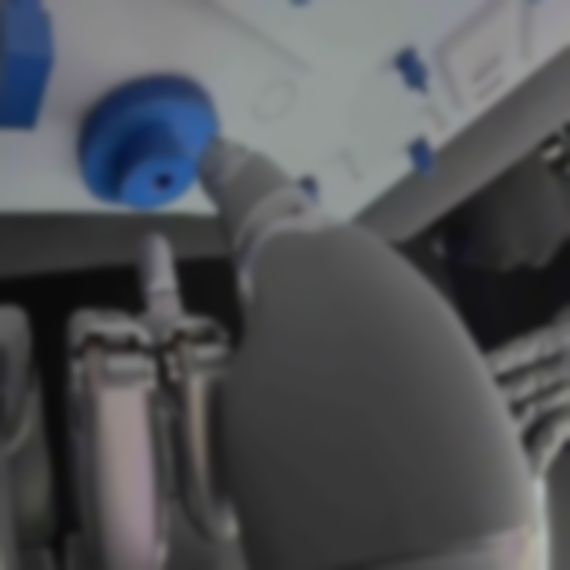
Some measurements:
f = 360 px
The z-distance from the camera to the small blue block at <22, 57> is six centimetres.
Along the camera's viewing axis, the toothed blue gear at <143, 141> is twelve centimetres out.
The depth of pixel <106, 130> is eleven centimetres.
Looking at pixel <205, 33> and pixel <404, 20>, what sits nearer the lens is pixel <205, 33>.
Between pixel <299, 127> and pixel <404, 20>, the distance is seven centimetres.
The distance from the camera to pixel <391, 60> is seventeen centimetres.
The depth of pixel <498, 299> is two hundred twenty-two centimetres.
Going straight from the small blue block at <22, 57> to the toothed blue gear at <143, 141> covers six centimetres.
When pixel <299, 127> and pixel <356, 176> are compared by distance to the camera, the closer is pixel <299, 127>.
